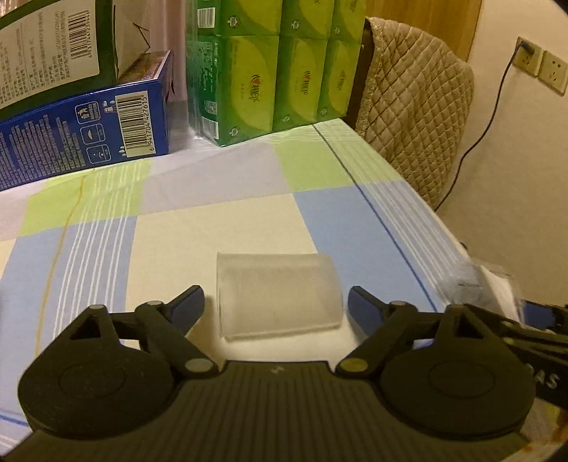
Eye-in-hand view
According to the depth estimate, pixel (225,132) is 288 mm from the camera.
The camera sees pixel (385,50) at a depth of 371 mm.
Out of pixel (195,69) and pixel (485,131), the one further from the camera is pixel (485,131).
